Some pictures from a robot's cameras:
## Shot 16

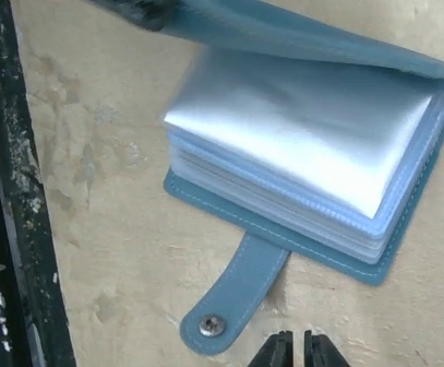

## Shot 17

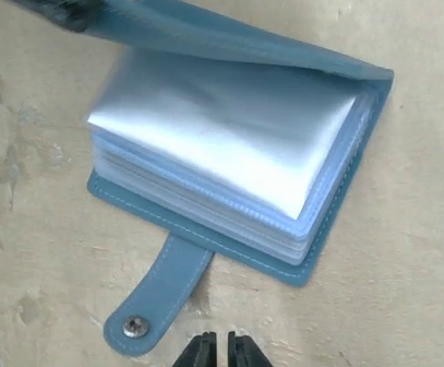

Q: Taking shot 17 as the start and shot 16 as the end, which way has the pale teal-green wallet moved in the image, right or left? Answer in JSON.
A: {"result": "right"}
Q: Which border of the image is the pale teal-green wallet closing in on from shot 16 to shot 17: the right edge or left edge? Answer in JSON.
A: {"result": "left edge"}
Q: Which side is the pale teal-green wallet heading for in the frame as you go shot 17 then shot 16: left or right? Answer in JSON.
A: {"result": "right"}
